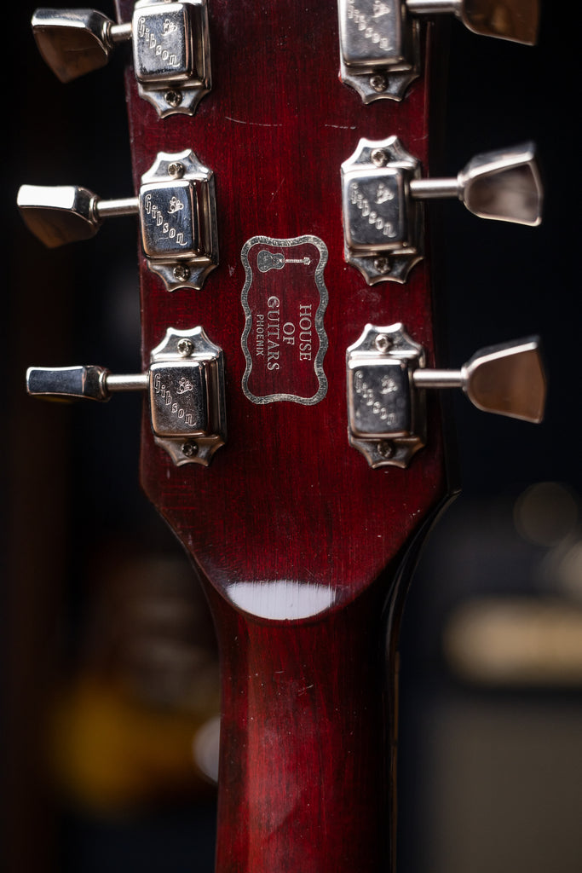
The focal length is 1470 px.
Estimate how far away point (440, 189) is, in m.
0.335
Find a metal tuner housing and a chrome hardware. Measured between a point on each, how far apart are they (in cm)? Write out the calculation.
Metal tuner housing: pixel (406, 190), depth: about 33.7 cm
Chrome hardware: pixel (407, 378), depth: about 34.1 cm
Offset in the image plane: about 4.3 cm
Depth offset = 34.1 - 33.7 = 0.4 cm
Total distance = sqrt(offset in the image plane^2 + depth offset^2) = sqrt(4.3^2 + 0.4^2) = 4.3 cm
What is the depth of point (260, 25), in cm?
35.7
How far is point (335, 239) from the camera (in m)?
0.355
